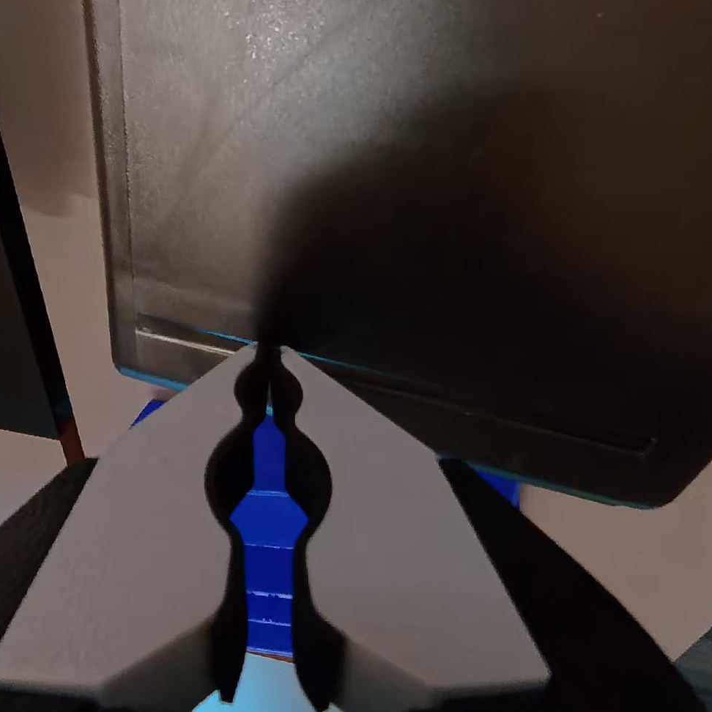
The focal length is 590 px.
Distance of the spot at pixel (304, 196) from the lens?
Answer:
Approx. 0.127m
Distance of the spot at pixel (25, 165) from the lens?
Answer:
Approx. 0.356m
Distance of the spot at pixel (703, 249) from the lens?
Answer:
Approx. 0.126m
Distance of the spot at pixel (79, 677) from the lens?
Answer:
Approx. 0.057m
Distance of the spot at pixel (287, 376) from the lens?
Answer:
Approx. 0.121m
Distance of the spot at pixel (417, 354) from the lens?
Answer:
Approx. 0.146m
